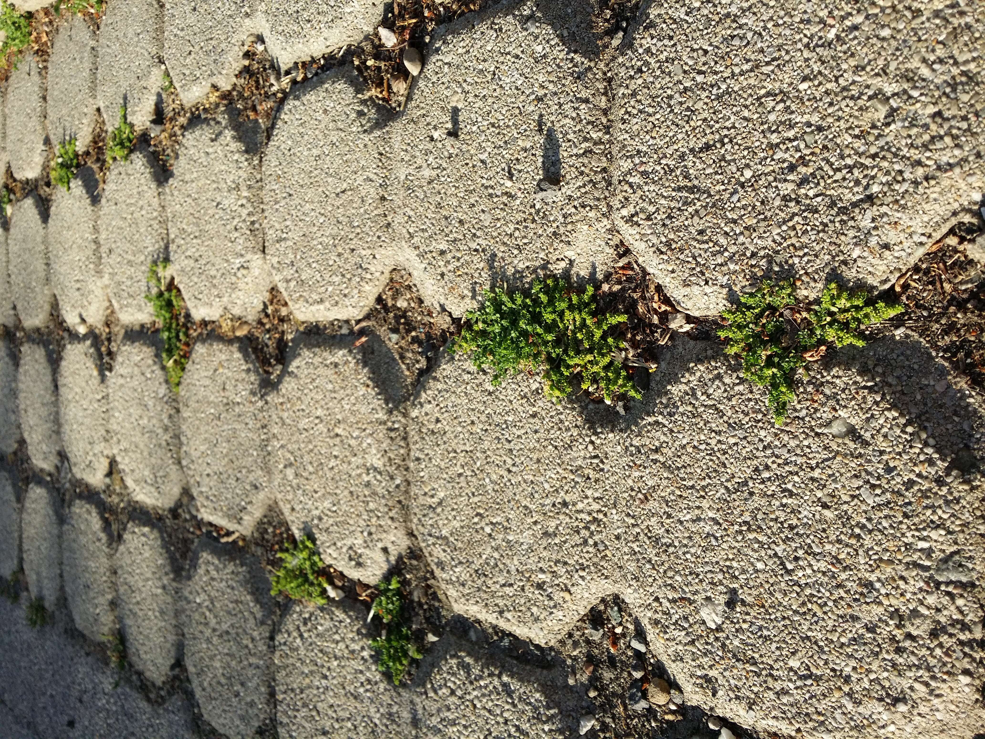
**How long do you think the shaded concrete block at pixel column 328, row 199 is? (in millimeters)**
190 mm

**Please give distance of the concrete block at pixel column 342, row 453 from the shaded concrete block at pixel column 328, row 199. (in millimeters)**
196 mm

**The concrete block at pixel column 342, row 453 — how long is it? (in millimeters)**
187 mm

